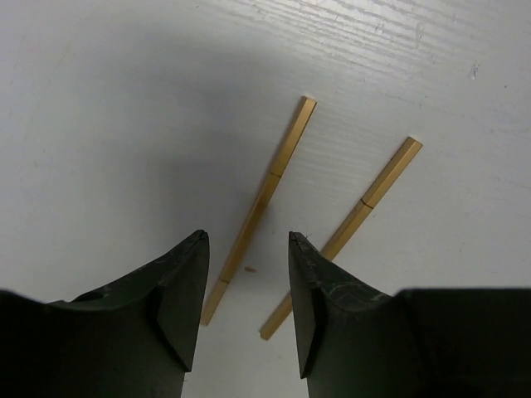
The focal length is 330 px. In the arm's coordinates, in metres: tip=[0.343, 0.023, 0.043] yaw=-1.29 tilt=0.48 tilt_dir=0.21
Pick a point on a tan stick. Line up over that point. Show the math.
Tan stick: pixel (263, 203)
Going straight down, the gripper lands at: (247, 208)
Gap right in the image ~ 0.009 m
Gap up in the image ~ 0.004 m
Image right, in the arm's axes = (cos(yaw), sin(yaw)) = (cos(-1.29), sin(-1.29)) = (0.277, -0.961)
Image up, in the arm's axes = (-sin(yaw), cos(yaw)) = (0.961, 0.277)
Move = gap right * image right + gap up * image up = 0.009 * (0.277, -0.961) + 0.004 * (0.961, 0.277) = (0.006, -0.008) m
Goal = tip + move = (0.343, 0.023) + (0.006, -0.008) = (0.349, 0.015) m
Distance to move = sqrt(0.006**2 + (-0.008)**2) = 0.010 m
Already lined up (within 0.02 m)? 0.010 < 0.02, so yes
